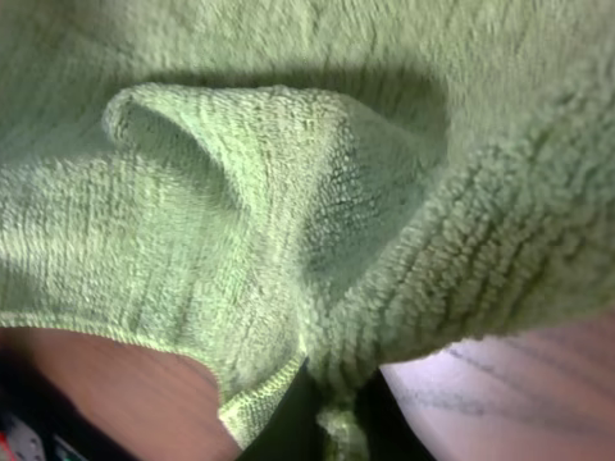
Say the depth of the spot at column 346, row 333.
A. 0.04 meters B. 0.02 meters C. 0.08 meters
C. 0.08 meters
For this image, determine the depth of the spot at column 222, row 46.
A. 0.16 meters B. 0.09 meters
A. 0.16 meters
Depth reading at the spot at column 415, row 33?
A. 0.03 meters B. 0.06 meters C. 0.12 meters
C. 0.12 meters
Which is the far one, the spot at column 203, row 32 or the spot at column 124, row 372?
A. the spot at column 203, row 32 B. the spot at column 124, row 372
B. the spot at column 124, row 372
Which of the spot at column 478, row 69 or the spot at column 437, row 389 is the shorter distance from the camera?
A. the spot at column 478, row 69 B. the spot at column 437, row 389
A. the spot at column 478, row 69
